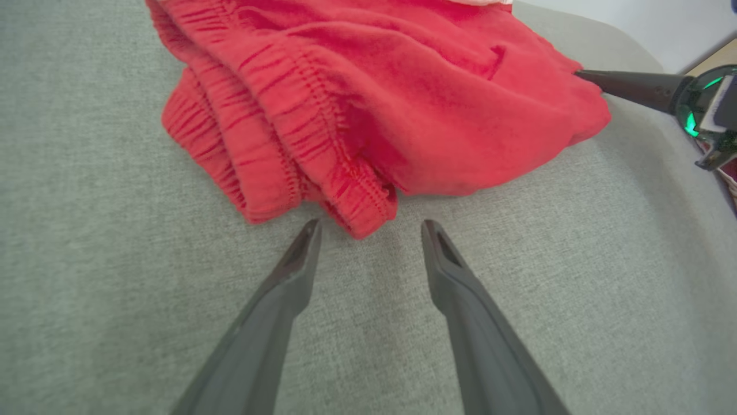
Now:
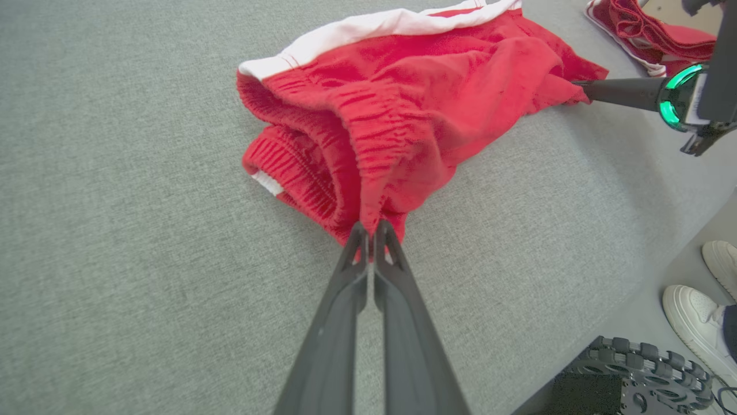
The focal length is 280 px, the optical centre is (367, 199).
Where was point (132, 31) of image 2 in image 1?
[99, 61]
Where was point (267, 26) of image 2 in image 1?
hidden
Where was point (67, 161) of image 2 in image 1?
out of view
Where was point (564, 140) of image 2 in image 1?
[663, 295]
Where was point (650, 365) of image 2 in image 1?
out of view
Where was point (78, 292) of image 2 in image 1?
out of view
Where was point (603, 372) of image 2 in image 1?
out of view
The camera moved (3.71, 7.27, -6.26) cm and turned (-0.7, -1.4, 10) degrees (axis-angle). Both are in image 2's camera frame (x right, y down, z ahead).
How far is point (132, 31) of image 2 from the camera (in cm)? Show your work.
In image 1: (99, 61)
Lens distortion: too large to triangulate
Depth by eye ≈ 17.9 cm
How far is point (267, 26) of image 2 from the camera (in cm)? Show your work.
In image 1: hidden, so can't triangulate
Depth by eye ≈ 20.2 cm
